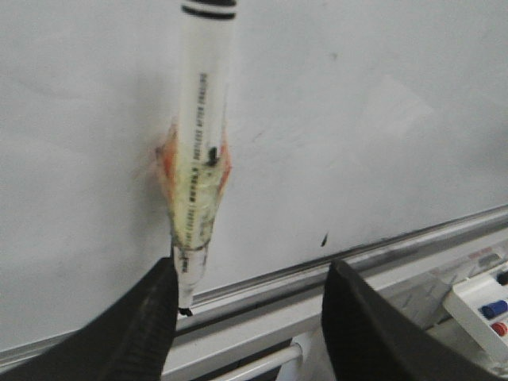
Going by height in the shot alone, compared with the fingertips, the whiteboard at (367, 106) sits higher.
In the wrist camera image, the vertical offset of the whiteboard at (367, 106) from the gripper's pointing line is 3.5 centimetres up.
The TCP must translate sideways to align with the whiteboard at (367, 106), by 5.9 centimetres to the right.
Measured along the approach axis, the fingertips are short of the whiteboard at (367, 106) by 9.8 centimetres.
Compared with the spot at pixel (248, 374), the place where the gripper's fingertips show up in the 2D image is higher.
